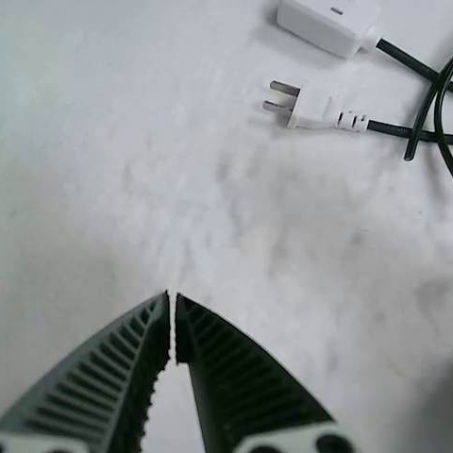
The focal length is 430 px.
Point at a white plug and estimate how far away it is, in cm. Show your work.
Position in the image: (338, 25)
Edges: (286, 28), (376, 28)
Size in the image = 376 - 286 = 90 px
Real size ≈ 4.6 cm
Depth = focal length · real size / size in the image = 430 · 4.6 / 90 = 22.0 cm
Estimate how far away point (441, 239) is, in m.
0.191
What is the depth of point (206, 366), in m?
0.100
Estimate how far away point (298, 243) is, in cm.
19.9
